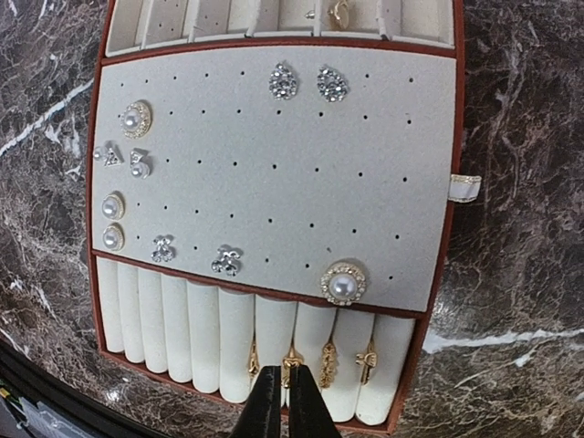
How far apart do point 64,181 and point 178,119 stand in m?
0.109

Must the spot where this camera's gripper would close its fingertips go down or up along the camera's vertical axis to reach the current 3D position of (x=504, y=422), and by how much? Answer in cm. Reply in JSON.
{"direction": "down", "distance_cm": 6.0}

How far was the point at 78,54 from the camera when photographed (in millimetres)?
147

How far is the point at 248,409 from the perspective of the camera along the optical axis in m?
0.067

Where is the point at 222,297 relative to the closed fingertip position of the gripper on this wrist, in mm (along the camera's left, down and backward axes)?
(24, -22, -23)

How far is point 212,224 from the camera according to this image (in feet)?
0.372

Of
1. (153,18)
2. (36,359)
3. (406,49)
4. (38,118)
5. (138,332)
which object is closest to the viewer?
(406,49)

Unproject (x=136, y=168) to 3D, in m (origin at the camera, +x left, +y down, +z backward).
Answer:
(0.058, -0.020, -0.113)

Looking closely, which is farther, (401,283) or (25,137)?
(25,137)

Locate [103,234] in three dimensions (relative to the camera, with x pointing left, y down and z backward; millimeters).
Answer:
(80, 7, -124)

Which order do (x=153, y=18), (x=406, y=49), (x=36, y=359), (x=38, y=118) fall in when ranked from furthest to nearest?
1. (x=36, y=359)
2. (x=38, y=118)
3. (x=153, y=18)
4. (x=406, y=49)

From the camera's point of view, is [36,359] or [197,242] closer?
[197,242]

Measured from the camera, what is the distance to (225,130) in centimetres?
10.7

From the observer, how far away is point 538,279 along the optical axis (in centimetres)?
10.6

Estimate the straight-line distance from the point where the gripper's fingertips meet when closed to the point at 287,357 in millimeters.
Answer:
22

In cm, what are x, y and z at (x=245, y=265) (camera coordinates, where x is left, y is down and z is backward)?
(1.4, 1.7, -11.2)

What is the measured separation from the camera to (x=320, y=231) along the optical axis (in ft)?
0.340

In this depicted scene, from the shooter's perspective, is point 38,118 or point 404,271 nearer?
point 404,271

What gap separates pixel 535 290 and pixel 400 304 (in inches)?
2.91

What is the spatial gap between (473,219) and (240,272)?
0.095 m

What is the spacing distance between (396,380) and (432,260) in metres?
0.051

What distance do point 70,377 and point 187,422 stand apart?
0.117m

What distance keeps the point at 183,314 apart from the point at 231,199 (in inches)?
2.16

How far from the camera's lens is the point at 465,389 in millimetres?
121

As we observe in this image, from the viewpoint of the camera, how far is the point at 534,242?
0.344 ft

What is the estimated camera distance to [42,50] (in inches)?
6.11

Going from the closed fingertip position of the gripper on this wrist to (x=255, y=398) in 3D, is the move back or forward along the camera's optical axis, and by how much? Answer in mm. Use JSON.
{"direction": "back", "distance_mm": 21}
